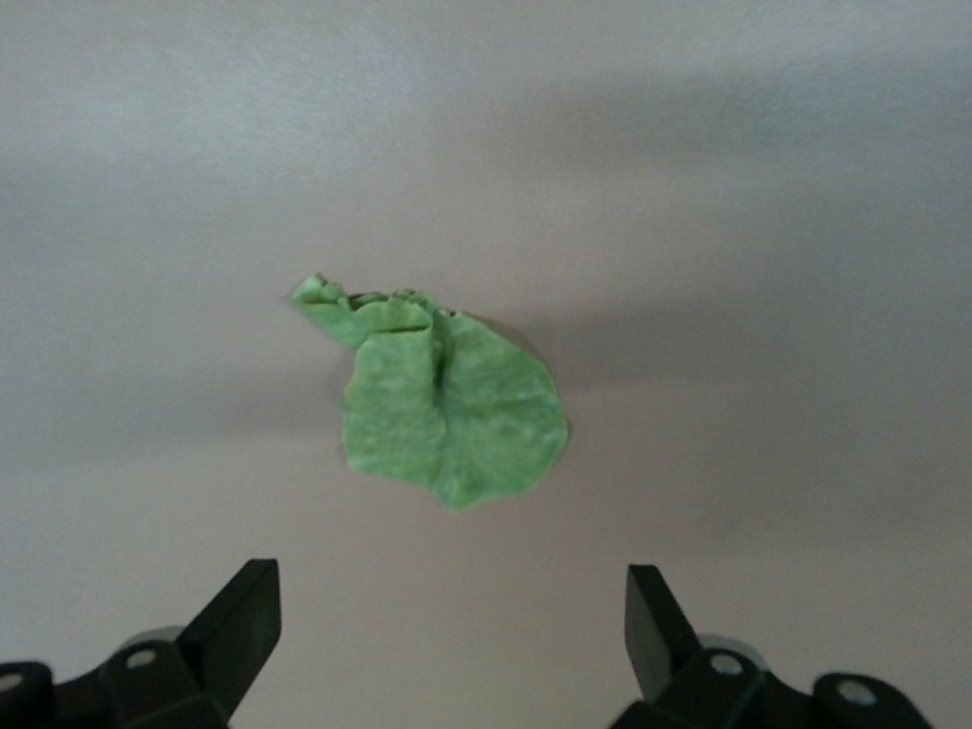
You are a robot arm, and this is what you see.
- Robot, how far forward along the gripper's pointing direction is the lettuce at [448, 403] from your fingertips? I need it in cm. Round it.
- 13cm
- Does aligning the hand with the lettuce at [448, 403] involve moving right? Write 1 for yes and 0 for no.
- 0
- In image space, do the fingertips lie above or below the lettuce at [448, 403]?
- below
